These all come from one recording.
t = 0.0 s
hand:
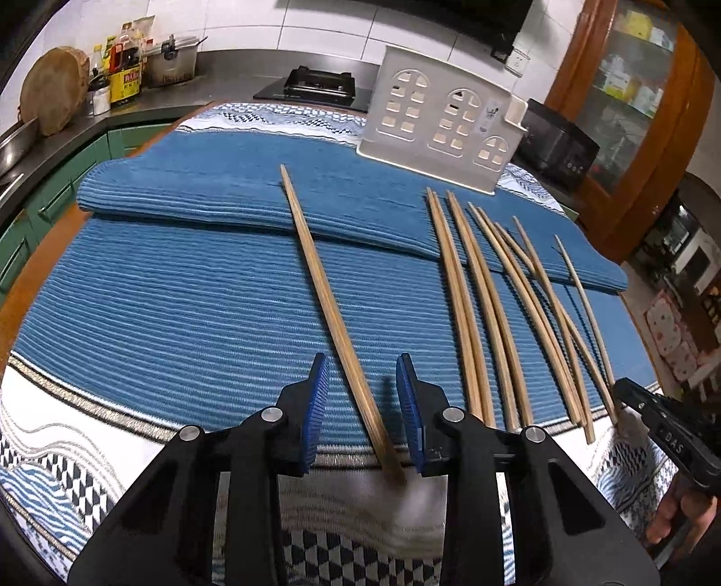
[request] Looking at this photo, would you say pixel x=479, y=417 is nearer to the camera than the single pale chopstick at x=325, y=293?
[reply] yes
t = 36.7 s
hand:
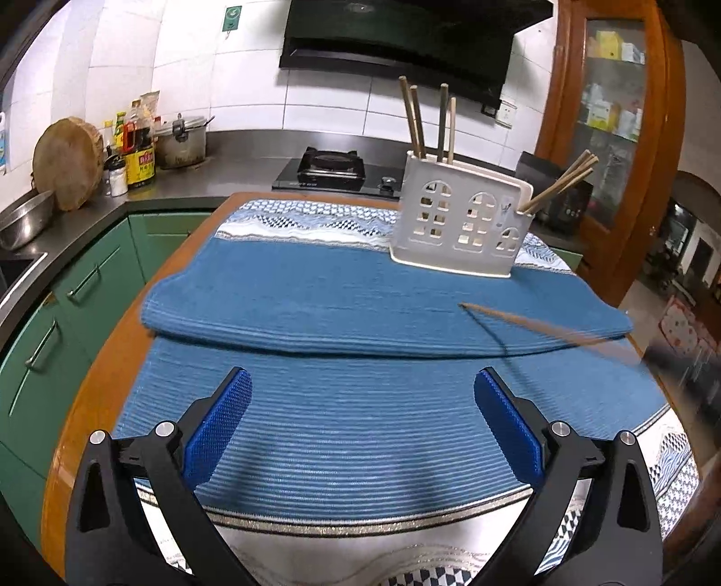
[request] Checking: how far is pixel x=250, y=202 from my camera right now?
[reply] 0.477 m.
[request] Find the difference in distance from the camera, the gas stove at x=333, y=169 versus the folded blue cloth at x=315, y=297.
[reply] Roughly 0.510 m farther from the camera.
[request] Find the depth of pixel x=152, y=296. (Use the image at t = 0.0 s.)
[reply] Roughly 0.132 m from the viewpoint.
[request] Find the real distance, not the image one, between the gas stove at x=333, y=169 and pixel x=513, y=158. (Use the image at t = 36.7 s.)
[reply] Looks like 0.910 m.
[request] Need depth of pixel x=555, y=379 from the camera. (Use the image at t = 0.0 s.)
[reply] Looks like 0.166 m.
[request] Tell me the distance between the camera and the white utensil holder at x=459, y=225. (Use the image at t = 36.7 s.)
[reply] It's about 0.332 m away.
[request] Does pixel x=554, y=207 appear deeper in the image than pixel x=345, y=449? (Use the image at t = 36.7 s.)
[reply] yes
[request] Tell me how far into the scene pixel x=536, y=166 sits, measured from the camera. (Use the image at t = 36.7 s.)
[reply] Estimated at 0.779 m.
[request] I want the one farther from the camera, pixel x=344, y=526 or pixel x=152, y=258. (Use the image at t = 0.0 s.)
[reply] Pixel x=152, y=258, it's more distant.
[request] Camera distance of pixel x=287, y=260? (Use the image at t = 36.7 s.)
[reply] 0.336 m or so.
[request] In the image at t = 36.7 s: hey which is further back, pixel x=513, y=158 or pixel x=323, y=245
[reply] Pixel x=513, y=158 is deeper.
